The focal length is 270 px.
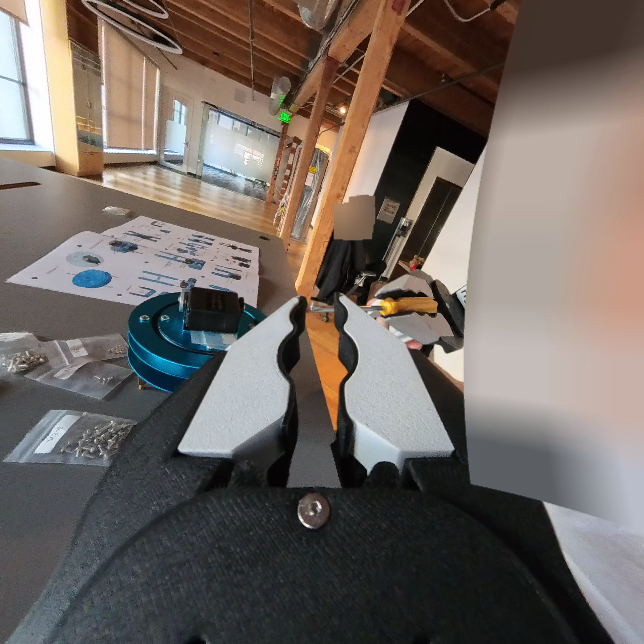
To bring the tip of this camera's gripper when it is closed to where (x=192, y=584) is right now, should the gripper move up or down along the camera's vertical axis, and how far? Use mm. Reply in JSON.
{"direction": "down", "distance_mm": 55}

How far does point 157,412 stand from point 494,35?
16.257 ft

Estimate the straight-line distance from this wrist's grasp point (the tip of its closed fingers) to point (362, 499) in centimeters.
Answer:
11.2

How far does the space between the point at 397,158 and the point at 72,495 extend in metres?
5.69

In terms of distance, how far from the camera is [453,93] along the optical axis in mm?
4174

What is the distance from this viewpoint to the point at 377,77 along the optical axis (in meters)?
2.24

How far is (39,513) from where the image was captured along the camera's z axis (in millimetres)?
156

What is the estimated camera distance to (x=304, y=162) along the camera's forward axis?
4.36 m

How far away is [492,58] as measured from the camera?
327.3 cm

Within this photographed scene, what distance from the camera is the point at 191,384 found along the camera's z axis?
82 millimetres

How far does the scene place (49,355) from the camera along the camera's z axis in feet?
0.80

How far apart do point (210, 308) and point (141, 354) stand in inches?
2.25

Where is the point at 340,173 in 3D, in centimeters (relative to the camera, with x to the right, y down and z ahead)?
(17.6, -139.7, 254.9)

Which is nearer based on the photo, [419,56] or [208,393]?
[208,393]

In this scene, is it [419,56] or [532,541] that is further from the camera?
[419,56]

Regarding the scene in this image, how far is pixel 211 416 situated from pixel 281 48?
272.92 inches

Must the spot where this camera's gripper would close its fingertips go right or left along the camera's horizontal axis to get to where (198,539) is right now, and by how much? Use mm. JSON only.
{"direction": "left", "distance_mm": 21}

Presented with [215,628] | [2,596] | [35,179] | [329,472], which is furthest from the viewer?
[35,179]

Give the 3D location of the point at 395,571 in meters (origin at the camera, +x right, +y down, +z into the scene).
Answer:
(0.012, 0.040, 0.043)

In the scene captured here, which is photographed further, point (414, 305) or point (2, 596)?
point (414, 305)

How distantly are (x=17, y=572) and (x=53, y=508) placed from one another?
0.03 meters

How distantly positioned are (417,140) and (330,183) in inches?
126.05

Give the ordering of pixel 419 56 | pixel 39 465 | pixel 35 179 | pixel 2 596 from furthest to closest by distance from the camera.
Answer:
1. pixel 419 56
2. pixel 35 179
3. pixel 39 465
4. pixel 2 596

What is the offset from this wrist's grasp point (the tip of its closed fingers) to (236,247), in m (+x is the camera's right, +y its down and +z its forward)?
(-0.216, -0.174, 0.532)

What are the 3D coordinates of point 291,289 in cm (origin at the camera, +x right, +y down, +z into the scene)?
(-6.5, -6.9, 57.2)

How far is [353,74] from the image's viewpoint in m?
4.62

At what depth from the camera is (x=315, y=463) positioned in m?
0.24
